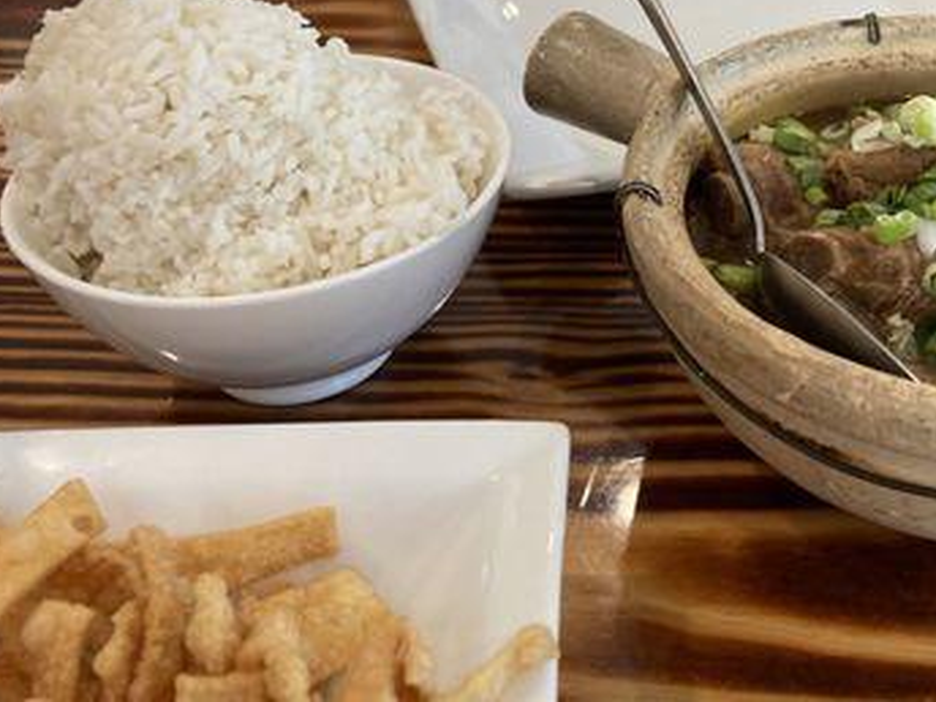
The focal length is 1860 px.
The distance between the camera and the white ceramic bowl seen at (295, 314) comes out to 48.7 centimeters.
The image puts the metal spoon seen at (776, 273) at a depth of 48.1 centimeters.
From the viewpoint of this photo, the brown clay pot seen at (934, 423) is 41.8 centimeters away.
The z-distance from the camera to the bowl of white rice seen at (243, 189) is 50.4 centimeters.
The spot at (461, 164) is at a depth of 54.3 centimeters.
Of the pair the spot at (491, 344) and the spot at (907, 425), the one farther out is the spot at (491, 344).
The spot at (433, 360) sits 55.8 centimeters from the camera.
The segment joining the bowl of white rice seen at (243, 189) and the brown clay pot seen at (934, 423) has a length of 20.4 centimeters.
